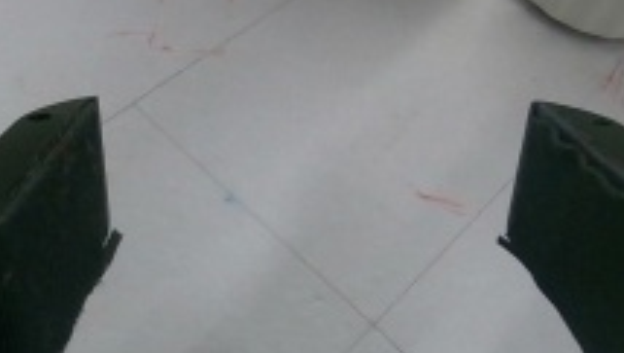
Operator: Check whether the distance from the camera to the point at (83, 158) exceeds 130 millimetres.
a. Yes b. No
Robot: b.
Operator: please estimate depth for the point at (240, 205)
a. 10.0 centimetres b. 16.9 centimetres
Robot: b.
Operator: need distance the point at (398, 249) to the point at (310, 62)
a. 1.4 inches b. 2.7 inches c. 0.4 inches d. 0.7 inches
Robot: b.
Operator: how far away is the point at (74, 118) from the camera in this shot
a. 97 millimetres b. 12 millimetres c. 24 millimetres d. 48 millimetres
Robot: a.
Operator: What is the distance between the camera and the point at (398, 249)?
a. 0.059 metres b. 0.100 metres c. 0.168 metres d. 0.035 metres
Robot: c.
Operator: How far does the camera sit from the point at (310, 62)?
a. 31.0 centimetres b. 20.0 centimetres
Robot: b.
